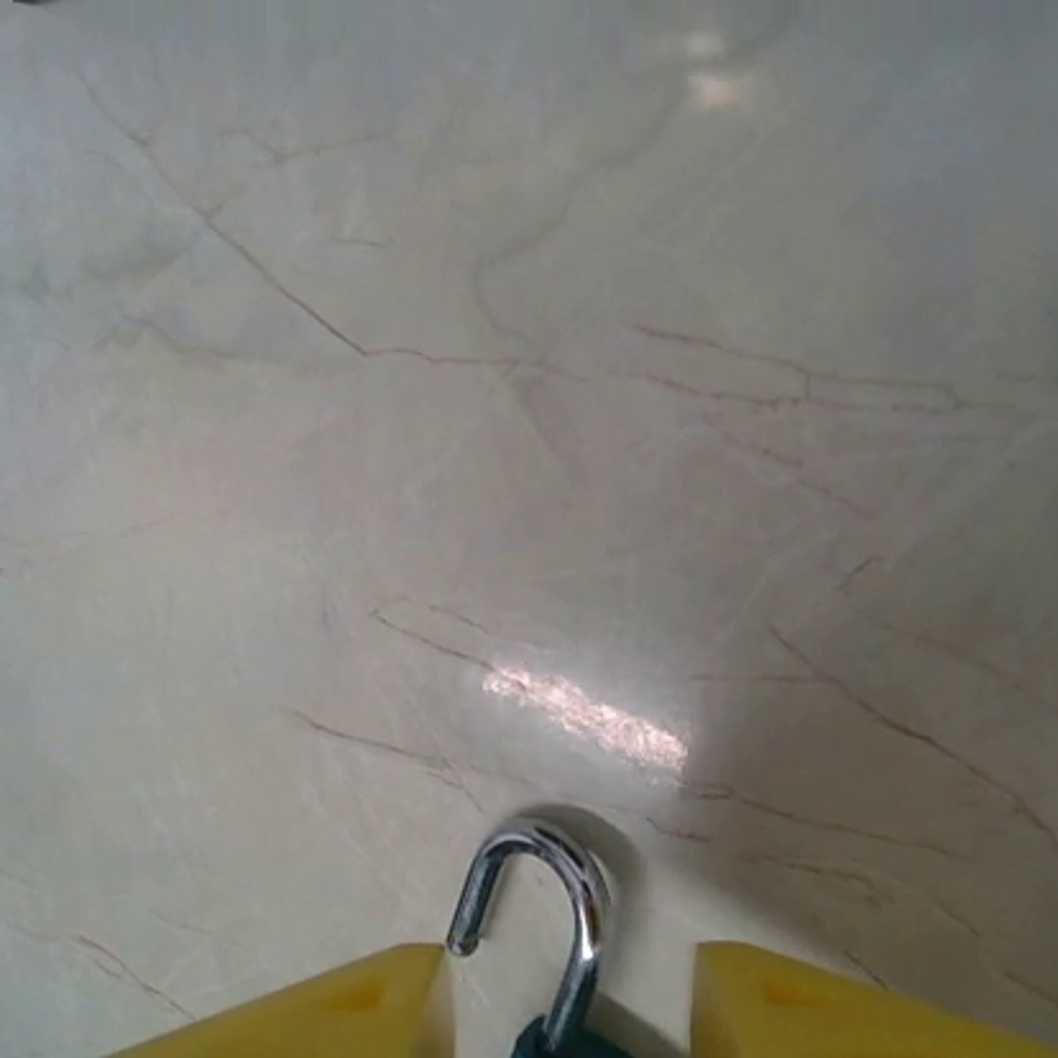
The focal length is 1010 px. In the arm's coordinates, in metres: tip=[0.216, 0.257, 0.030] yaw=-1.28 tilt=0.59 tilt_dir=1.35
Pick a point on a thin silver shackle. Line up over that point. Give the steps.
Thin silver shackle: at (527, 831)
Where the gripper would land: (664, 904)
Error right in the image ≈ -0.017 m
Error up in the image ≈ 0.006 m
Image right, in the arm's axes = (cos(yaw), sin(yaw)) = (cos(-1.28), sin(-1.28)) = (0.287, -0.958)
Image up, in the arm's axes = (-sin(yaw), cos(yaw)) = (0.958, 0.287)
Move = error right × image right + error up × image up = -0.017 × (0.287, -0.958) + 0.006 × (0.958, 0.287) = (0.001, 0.018) m
New position = tip + move = (0.216, 0.257) + (0.001, 0.018) = (0.217, 0.275) m
Length of the move = √(0.001² + 0.018²) = 0.018 m
Already lined up (within 0.02 m)? 0.018 < 0.02, so yes
